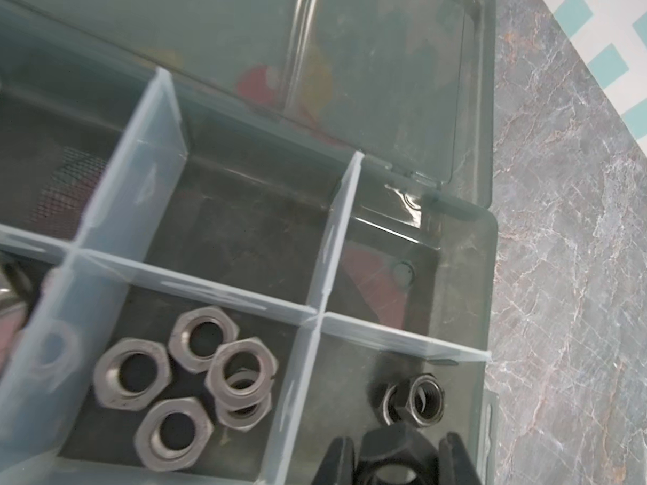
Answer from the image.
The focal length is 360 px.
Which lies at a shorter distance from the camera: the spot at pixel (x=625, y=291) or the organizer box @ (x=486, y=277)? organizer box @ (x=486, y=277)
What's the camera depth reading for the spot at pixel (x=577, y=300)? (Unit: cm) 21.7
How far would I have to move to get from the spot at pixel (x=272, y=307) to the spot at pixel (x=193, y=45) in a straight line? (Unit: cm) 14.7
In terms of distance from the camera, does the spot at pixel (x=62, y=470) exceed the spot at pixel (x=193, y=45)? (yes/no) No.
